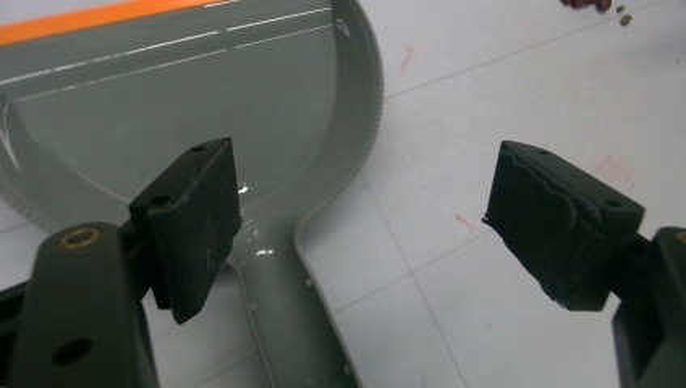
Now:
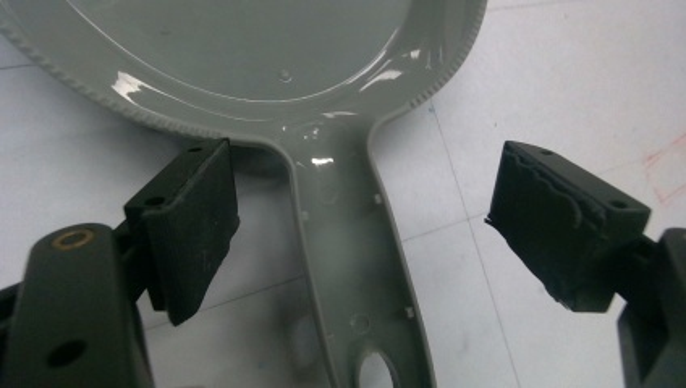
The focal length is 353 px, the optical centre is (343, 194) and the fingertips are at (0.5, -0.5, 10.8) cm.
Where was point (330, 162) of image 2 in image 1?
[274, 256]
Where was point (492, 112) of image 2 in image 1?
[420, 176]
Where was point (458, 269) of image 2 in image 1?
[408, 317]
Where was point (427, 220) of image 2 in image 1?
[374, 280]
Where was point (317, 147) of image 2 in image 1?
[259, 245]
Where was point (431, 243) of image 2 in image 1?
[379, 299]
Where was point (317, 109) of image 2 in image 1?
[265, 209]
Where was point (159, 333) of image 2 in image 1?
out of view
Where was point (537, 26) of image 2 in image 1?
[451, 94]
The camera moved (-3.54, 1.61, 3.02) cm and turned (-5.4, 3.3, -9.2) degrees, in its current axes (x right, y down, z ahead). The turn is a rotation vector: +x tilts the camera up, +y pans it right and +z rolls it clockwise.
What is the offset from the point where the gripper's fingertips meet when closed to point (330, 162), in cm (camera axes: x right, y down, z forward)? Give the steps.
Match in image 1: (274, 256)
Lens distortion: small
Without the rotation = (274, 256) rotated by (5.4, -3.3, 9.2) degrees = (247, 209)
Disparity in x = 247 − 330 = -83 px
Pixels from centre = 247 − 343 = -96 px
Depth = (focal length × move right − pixels from centre × move ahead) / disparity = (353 × (-3.54) − (-96) × 3.02) / (-83) = (-1249.62 − (-289.92)) / (-83) = -959.7 / (-83) = 11.6 cm
Right of the camera = (x − centre x) × depth / focal length = (330 − 343) × 11.6 / 353 = -0.4 cm
Down from the camera = (y − centre y) × depth / focal length = (162 − 194) × 11.6 / 353 = -1.1 cm
From the fingertips = (right, down, depth) − fingertips = (-0.4, -1.1, 11.6) − (0.5, -0.5, 10.8) = (-0.9, -0.6, 0.8) cm
Between the fingers? maybe
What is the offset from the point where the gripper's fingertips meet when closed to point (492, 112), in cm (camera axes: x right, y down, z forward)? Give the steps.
Match in image 1: (420, 176)
Lens distortion: small
Without the rotation = (420, 176) rotated by (5.4, -3.3, 9.2) degrees = (404, 154)
Disparity in x = 404 − 492 = -88 px
Pixels from centre = 404 − 343 = 61 px
Depth = (focal length × move right − pixels from centre × move ahead) / disparity = (353 × (-3.54) − 61 × 3.02) / (-88) = (-1249.62 − 184.22) / (-88) = -1433.84 / (-88) = 16.3 cm
Right of the camera = (x − centre x) × depth / focal length = (492 − 343) × 16.3 / 353 = 6.9 cm
Down from the camera = (y − centre y) × depth / focal length = (112 − 194) × 16.3 / 353 = -3.8 cm
From the fingertips = (right, down, depth) − fingertips = (6.9, -3.8, 16.3) − (0.5, -0.5, 10.8) = (6.4, -3.3, 5.5) cm
Between the fingers? no
